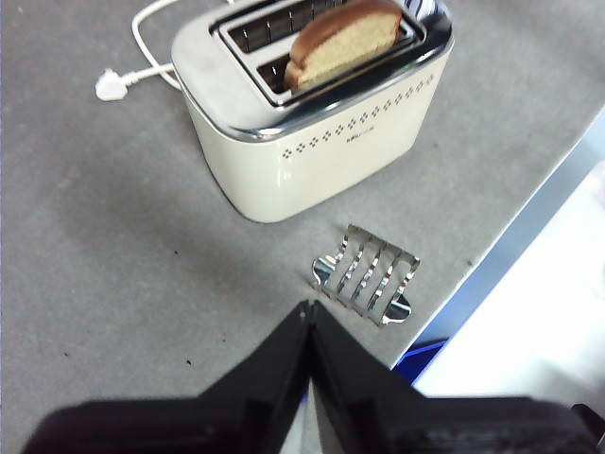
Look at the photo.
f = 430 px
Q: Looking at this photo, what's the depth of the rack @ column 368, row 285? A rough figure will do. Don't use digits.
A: Forty-seven centimetres
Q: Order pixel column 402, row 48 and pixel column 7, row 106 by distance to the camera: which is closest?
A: Pixel column 402, row 48
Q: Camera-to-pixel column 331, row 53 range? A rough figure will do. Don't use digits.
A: Thirty-five centimetres
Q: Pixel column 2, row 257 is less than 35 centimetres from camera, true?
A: No
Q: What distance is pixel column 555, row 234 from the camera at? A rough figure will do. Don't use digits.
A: Fifty-one centimetres
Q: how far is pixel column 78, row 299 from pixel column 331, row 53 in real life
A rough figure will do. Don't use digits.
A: Thirty-six centimetres
